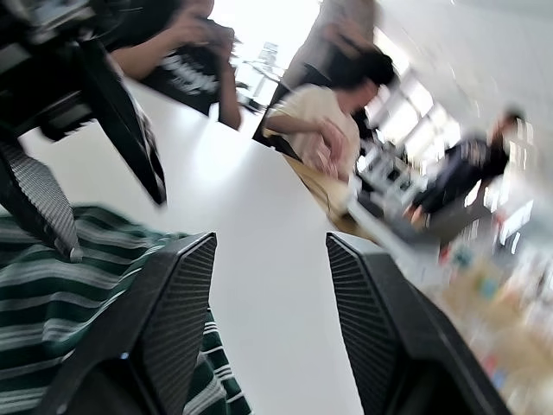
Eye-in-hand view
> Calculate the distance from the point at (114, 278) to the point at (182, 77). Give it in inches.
35.6 inches or so.
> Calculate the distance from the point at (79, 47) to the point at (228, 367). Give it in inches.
8.8 inches or so.
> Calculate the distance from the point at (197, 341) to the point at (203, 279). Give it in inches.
0.8 inches or so.
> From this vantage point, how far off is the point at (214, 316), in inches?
Its depth is about 9.5 inches.
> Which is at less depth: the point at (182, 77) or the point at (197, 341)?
The point at (197, 341) is in front.
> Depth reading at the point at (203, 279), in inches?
The camera is 3.5 inches from the point at (203, 279).
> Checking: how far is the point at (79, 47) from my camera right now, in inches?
Looks like 5.0 inches.
